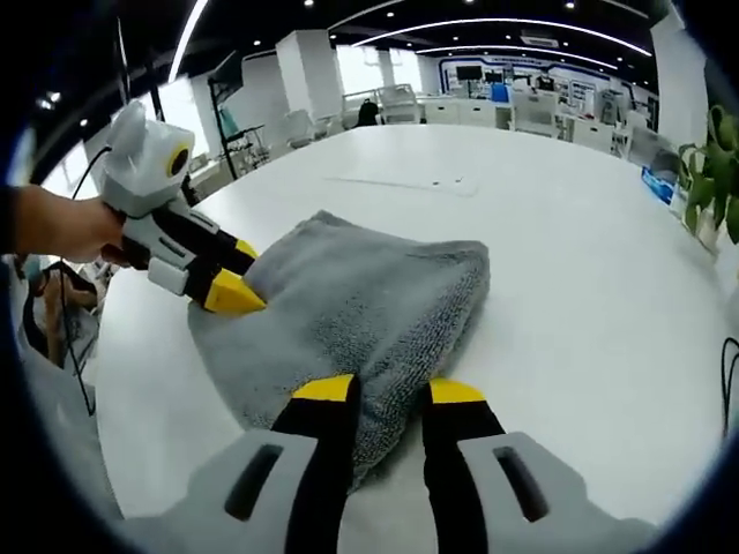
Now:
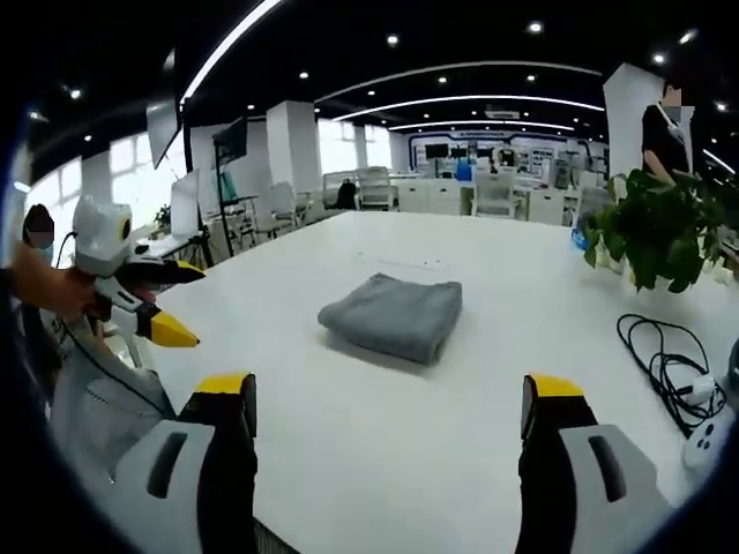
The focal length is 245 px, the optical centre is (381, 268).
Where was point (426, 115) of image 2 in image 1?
[455, 38]
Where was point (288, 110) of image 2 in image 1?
[298, 40]
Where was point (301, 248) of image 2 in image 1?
[278, 175]
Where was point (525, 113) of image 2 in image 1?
[565, 43]
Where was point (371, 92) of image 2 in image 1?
[390, 14]
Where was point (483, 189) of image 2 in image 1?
[521, 111]
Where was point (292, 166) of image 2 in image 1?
[309, 94]
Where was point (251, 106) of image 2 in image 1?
[257, 42]
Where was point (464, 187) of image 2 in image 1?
[500, 107]
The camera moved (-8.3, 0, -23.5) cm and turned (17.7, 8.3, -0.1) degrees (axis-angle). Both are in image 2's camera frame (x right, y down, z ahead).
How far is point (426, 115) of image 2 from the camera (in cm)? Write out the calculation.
In image 1: (455, 38)
Lens distortion: too large to triangulate
Depth by eye ~ 594.2 cm
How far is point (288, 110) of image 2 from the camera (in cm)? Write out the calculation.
In image 1: (298, 40)
Lens distortion: too large to triangulate
Depth by eye ~ 375.9 cm
